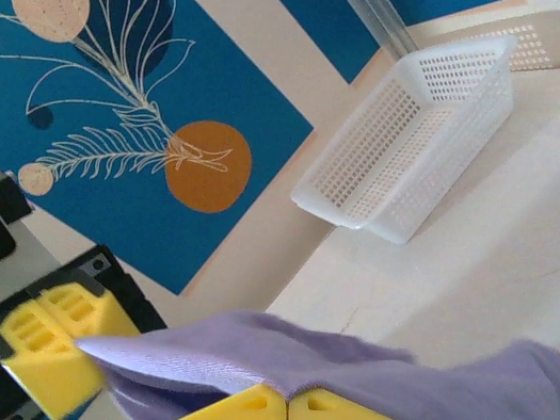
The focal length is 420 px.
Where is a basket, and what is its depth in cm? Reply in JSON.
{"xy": [409, 141], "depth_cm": 77.1}
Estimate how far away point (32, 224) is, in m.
0.660
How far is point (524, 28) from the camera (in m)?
0.604
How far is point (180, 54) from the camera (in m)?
0.672
